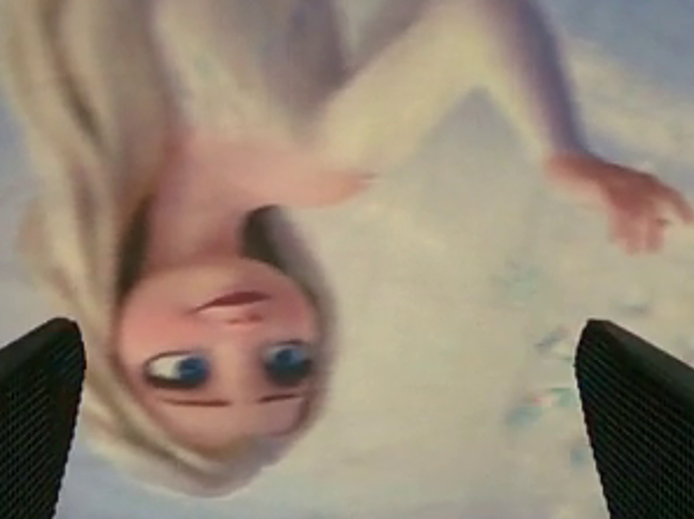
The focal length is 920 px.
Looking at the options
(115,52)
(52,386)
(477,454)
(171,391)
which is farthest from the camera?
(477,454)

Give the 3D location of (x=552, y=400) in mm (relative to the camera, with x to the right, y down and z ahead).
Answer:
(68, 47, 307)

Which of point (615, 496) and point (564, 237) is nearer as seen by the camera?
point (615, 496)

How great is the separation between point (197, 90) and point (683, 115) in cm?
14.1

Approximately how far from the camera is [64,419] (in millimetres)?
138

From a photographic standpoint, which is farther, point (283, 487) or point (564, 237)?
point (283, 487)

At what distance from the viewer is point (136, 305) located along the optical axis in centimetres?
27.7

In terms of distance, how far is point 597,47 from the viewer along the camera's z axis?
0.26 meters

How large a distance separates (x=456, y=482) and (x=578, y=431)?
0.04m

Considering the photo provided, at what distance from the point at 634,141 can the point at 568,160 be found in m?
0.02

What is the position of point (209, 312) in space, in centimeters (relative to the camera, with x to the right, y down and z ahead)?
(-4.2, 1.6, 28.1)

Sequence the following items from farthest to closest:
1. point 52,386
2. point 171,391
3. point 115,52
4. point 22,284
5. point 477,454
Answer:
point 477,454 → point 171,391 → point 22,284 → point 115,52 → point 52,386

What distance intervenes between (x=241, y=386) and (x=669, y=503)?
19.5cm

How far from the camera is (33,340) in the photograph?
0.13m

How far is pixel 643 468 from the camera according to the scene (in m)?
0.12

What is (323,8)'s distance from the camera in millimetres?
244

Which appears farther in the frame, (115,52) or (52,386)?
(115,52)

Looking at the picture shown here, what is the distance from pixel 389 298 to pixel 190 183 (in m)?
0.07

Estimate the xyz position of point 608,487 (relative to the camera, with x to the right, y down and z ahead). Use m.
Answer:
(0.039, 0.034, 0.137)

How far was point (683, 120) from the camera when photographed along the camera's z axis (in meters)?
0.27

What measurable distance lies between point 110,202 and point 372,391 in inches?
4.03

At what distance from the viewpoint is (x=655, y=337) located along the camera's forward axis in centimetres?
30.0

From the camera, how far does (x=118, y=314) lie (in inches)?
10.94
